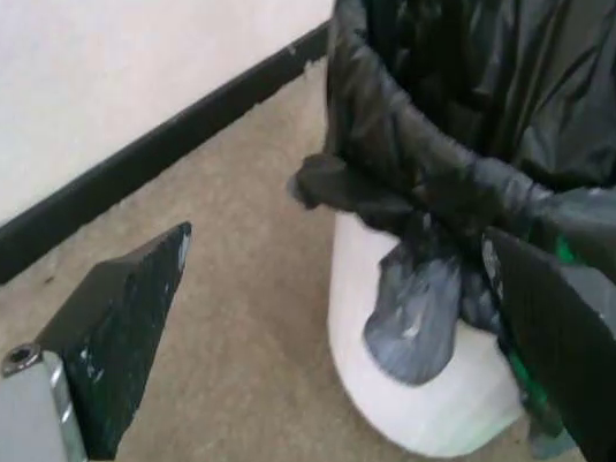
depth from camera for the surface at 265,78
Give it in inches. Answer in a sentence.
Seen from the camera, the surface at 265,78 lies at a depth of 25.0 in.
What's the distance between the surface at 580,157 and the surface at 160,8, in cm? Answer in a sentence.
The actual distance between the surface at 580,157 and the surface at 160,8 is close to 45.0 cm.
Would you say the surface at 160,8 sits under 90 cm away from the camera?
Yes.
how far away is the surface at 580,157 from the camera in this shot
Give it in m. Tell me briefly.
The depth of the surface at 580,157 is 0.315 m.
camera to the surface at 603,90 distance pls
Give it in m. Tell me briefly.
The surface at 603,90 is at a depth of 0.304 m.
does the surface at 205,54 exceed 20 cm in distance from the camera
Yes.
